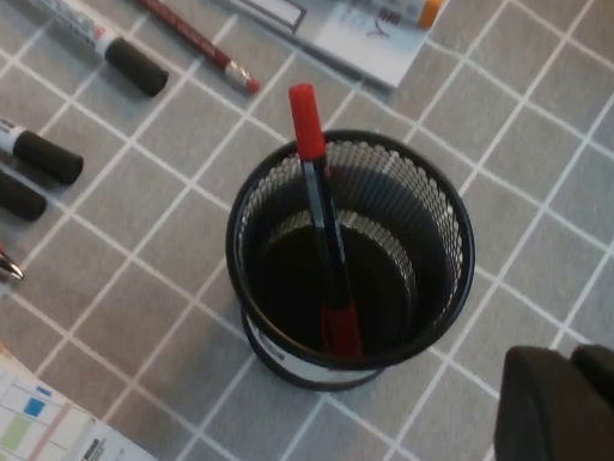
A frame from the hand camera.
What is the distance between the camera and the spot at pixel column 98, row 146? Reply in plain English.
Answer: Looks like 0.369 metres.
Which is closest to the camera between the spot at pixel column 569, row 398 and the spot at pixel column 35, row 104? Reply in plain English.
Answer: Should be the spot at pixel column 569, row 398.
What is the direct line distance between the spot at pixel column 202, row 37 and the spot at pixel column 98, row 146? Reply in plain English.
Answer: 0.080 metres or so.
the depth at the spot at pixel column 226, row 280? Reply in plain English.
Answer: Its depth is about 0.351 metres.
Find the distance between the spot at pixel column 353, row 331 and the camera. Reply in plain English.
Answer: 0.315 metres from the camera.
